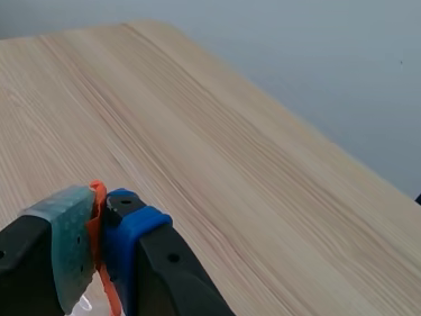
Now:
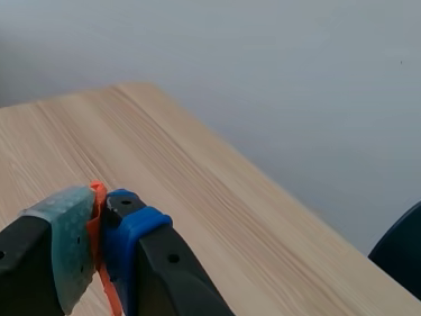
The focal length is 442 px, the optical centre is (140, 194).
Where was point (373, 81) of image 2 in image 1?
[407, 29]
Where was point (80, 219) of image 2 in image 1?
on the gripper
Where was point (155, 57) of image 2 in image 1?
[168, 1]
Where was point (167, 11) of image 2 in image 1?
out of view
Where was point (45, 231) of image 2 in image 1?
on the gripper
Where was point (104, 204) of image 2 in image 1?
on the gripper
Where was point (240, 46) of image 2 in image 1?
out of view
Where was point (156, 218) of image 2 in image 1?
on the gripper
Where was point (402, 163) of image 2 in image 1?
out of view
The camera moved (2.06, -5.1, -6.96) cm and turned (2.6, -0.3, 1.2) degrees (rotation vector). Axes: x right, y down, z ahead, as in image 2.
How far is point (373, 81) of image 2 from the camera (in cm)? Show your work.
In image 1: (407, 29)
Lens distortion: too large to triangulate
Estimated depth ≈ 89.7 cm
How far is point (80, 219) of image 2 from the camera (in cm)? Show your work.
In image 1: it moves with the camera, so can't triangulate
Estimated depth ≈ 11.5 cm
